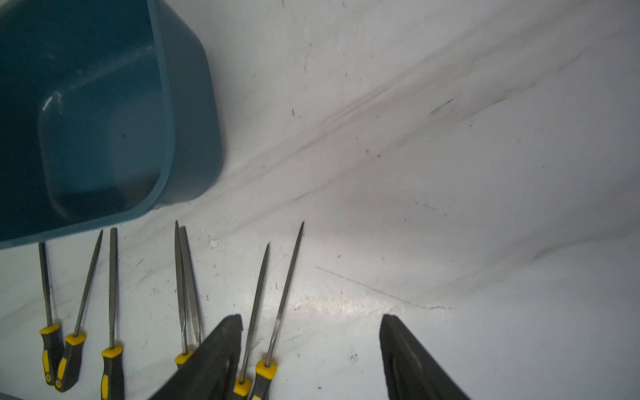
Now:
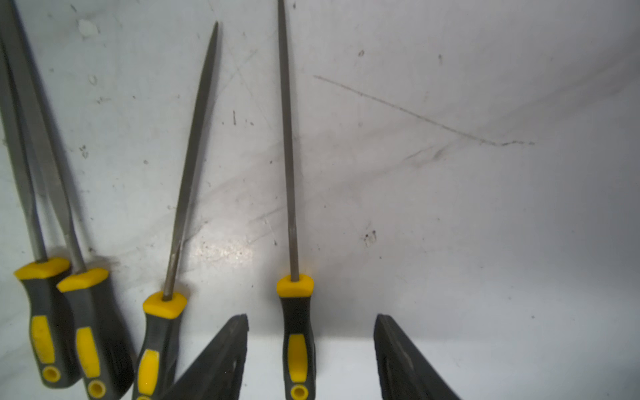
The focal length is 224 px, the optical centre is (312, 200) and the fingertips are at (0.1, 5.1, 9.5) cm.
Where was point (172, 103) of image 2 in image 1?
[247, 277]
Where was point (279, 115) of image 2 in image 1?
[298, 285]
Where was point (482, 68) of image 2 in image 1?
[408, 264]
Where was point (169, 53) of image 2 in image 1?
[247, 255]
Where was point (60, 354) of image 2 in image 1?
out of view
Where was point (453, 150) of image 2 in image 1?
[399, 309]
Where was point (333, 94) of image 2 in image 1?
[326, 276]
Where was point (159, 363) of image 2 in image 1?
out of view
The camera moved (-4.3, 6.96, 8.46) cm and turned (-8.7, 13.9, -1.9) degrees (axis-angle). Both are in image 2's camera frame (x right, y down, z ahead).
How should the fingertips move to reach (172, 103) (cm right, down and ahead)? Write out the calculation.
In image 1: (247, 277)
Lens distortion: small, but non-square pixels can throw off triangulation
Depth by eye ≈ 9.6 cm
Right of the camera ≈ -6.0 cm
Down from the camera ≈ -3.9 cm
From the fingertips = (right, down, depth) - fingertips = (-6.0, -3.9, 9.6) - (0.1, 5.1, 9.5) = (-6.1, -9.0, 0.1) cm
Between the fingers? no
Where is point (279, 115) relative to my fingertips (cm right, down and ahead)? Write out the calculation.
In image 1: (298, 285)
Lens distortion: small, but non-square pixels can throw off triangulation
Depth by eye ≈ 9.7 cm
Right of the camera ≈ -1.5 cm
Down from the camera ≈ -3.4 cm
From the fingertips = (right, down, depth) - fingertips = (-1.5, -3.4, 9.7) - (0.1, 5.1, 9.5) = (-1.6, -8.5, 0.2) cm
Between the fingers? no
